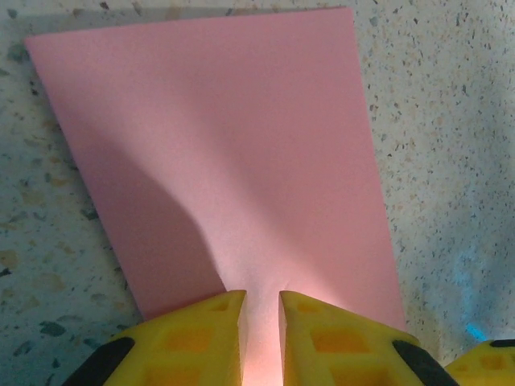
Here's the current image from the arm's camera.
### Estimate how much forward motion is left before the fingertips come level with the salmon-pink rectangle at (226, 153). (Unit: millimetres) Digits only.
16

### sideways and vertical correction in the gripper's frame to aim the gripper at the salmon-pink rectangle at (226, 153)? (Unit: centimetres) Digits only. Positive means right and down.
(-1.0, -4.2)

